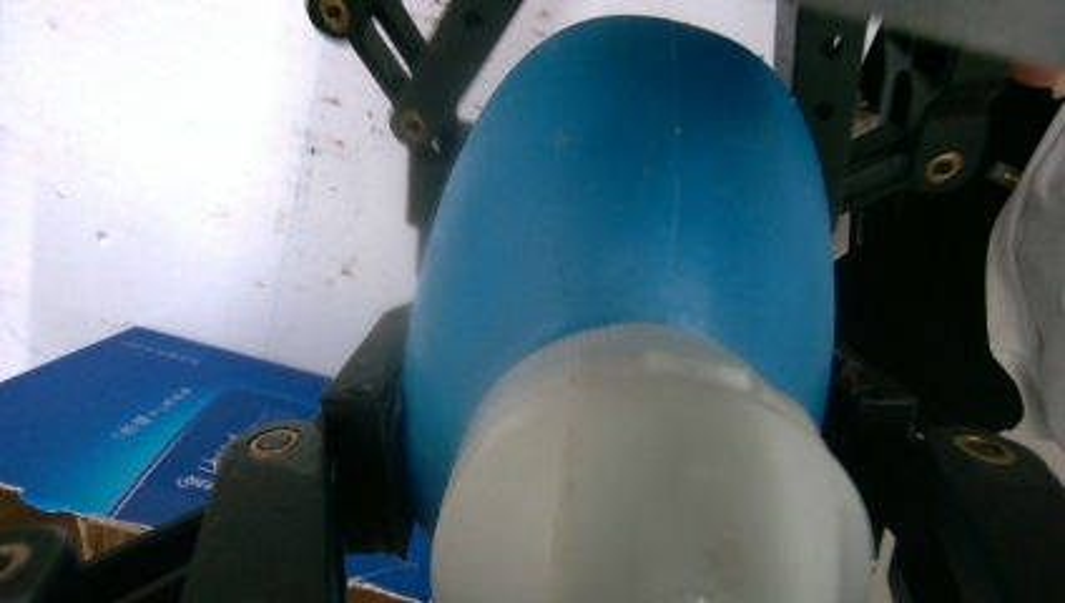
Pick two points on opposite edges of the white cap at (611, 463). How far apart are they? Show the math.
Actual size ≈ 3.7 cm
Edges: (458, 463), (835, 463)
Size in the image = 835 - 458 = 377 px
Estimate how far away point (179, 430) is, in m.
0.275
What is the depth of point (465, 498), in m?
0.054
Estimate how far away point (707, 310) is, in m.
0.063
